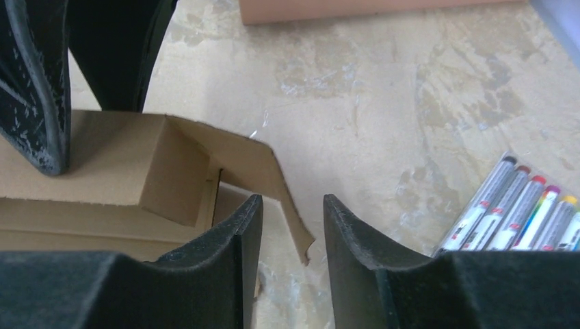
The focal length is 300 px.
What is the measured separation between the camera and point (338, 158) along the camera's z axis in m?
0.245

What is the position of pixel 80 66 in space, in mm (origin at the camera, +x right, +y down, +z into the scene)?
(-115, -55, 157)

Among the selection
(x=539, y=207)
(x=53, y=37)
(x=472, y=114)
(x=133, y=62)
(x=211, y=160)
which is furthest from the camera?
(x=472, y=114)

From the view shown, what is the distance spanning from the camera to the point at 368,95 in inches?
10.69

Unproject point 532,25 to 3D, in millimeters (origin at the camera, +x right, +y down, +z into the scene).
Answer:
(252, -152, 312)

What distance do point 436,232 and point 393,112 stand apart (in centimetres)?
10.8

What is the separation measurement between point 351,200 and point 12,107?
0.649 ft

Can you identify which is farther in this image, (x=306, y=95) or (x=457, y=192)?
(x=306, y=95)

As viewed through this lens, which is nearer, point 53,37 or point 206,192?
point 53,37

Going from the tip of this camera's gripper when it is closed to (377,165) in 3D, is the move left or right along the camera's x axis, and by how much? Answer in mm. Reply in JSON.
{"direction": "right", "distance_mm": 69}

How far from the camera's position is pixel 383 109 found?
265 millimetres

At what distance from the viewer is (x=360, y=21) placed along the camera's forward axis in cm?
31.1

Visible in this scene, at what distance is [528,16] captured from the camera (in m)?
0.318

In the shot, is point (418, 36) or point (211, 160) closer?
point (211, 160)

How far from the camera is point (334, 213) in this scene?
4.43 inches

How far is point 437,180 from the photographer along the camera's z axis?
23.8 centimetres

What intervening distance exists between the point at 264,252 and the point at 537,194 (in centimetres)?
20.9

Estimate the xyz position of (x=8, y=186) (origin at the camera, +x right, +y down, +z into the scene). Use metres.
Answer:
(-0.127, 0.007, 0.130)

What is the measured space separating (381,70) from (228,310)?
26.5 cm

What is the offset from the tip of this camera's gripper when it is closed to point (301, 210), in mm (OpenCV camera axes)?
(6, 16, 77)

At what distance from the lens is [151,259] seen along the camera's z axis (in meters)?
0.209

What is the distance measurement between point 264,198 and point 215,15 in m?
0.211

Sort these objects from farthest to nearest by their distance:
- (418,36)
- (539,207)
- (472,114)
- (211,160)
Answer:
(418,36) > (472,114) > (539,207) > (211,160)

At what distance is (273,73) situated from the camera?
281 mm

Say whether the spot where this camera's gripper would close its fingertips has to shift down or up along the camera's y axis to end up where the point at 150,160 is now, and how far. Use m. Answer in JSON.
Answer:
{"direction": "up", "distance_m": 0.019}

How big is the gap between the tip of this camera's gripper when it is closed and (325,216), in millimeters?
23
